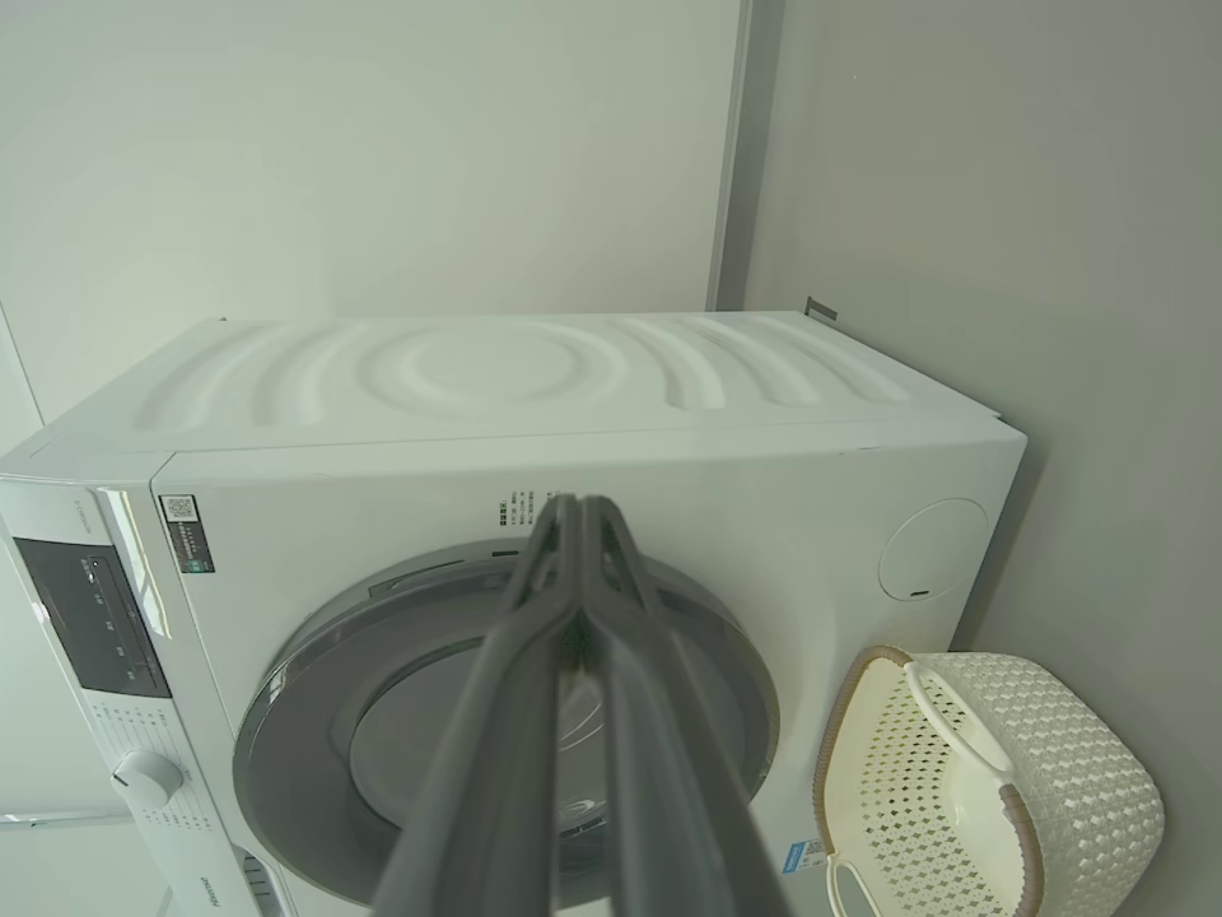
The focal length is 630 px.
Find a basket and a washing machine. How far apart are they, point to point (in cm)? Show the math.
Basket: pixel (969, 797), depth ~ 55.5 cm
Washing machine: pixel (267, 511), depth ~ 40.0 cm
Offset across the image ~ 61.8 cm
Depth offset = 55.5 - 40.0 = 15.5 cm
Distance = sqrt(offset across the image**2 + depth offset**2) = sqrt(61.8**2 + 15.5**2) = 63.7 cm
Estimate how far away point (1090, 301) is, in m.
0.463
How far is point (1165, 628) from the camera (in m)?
0.411
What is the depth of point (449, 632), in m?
0.424
